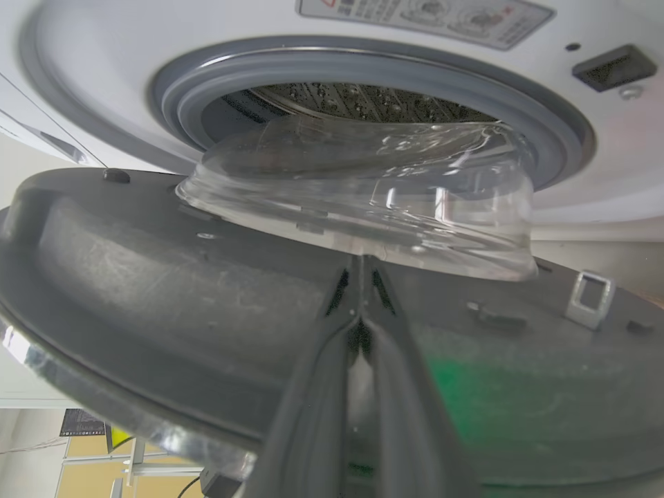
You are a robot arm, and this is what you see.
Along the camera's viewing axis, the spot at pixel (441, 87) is 159 mm out.
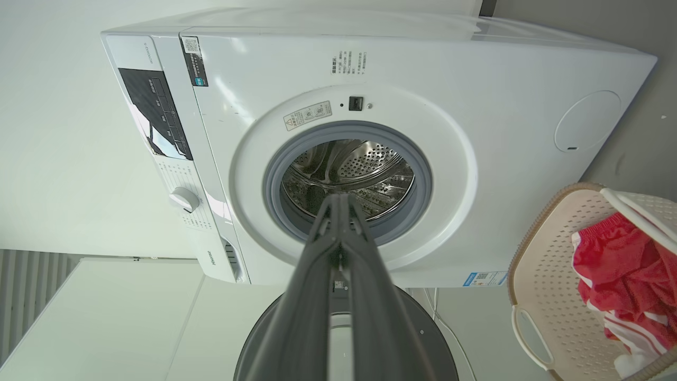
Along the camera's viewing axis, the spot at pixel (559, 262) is 504 mm out.
